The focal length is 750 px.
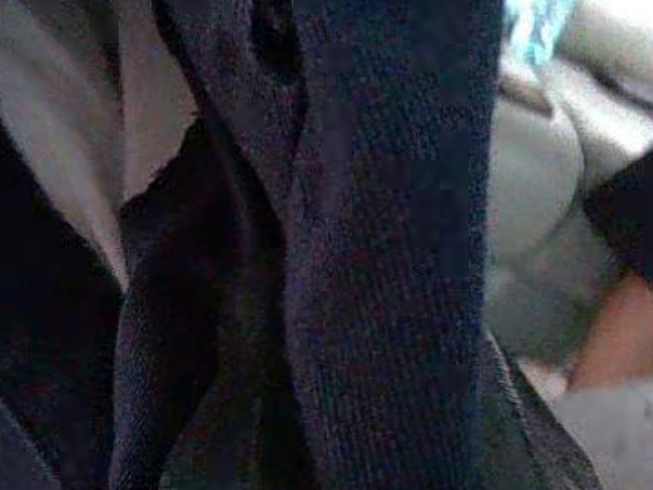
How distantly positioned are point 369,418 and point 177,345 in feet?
0.133

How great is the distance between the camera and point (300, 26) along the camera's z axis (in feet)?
0.199

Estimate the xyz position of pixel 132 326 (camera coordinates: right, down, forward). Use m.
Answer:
(-0.025, 0.011, 0.093)

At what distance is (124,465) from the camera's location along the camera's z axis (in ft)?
0.277

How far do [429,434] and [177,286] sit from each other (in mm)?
48

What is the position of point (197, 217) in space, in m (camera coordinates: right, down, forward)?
(-0.018, -0.004, 0.102)

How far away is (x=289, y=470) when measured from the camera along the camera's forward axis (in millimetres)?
61

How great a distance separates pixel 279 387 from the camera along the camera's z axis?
0.215ft

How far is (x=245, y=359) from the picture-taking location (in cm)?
6.9

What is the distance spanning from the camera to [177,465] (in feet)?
0.210

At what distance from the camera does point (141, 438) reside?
3.35 inches

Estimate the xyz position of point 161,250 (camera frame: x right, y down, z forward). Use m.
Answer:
(-0.022, 0.001, 0.098)

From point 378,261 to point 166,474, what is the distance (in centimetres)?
2.7

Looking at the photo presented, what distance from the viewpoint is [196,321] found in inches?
3.68

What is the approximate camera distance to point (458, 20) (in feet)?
0.201
